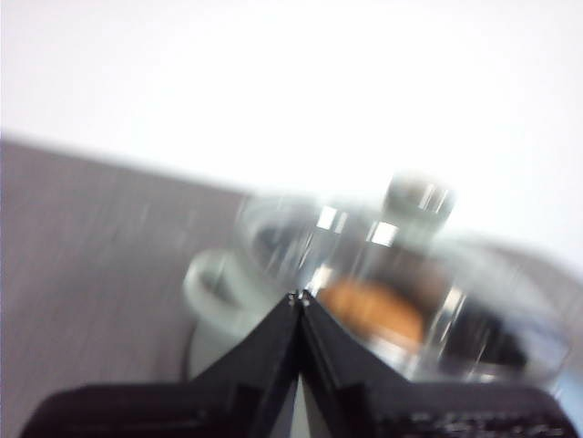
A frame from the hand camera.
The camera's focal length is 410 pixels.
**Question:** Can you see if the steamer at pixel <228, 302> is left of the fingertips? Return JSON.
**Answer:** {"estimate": true}

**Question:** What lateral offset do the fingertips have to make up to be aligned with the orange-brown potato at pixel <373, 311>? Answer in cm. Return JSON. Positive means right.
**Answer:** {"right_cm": 6.3}

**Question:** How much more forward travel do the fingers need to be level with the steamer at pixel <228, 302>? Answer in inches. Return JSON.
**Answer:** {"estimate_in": 3.9}

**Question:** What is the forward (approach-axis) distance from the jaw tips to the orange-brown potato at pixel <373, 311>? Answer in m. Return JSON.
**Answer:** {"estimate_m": 0.180}

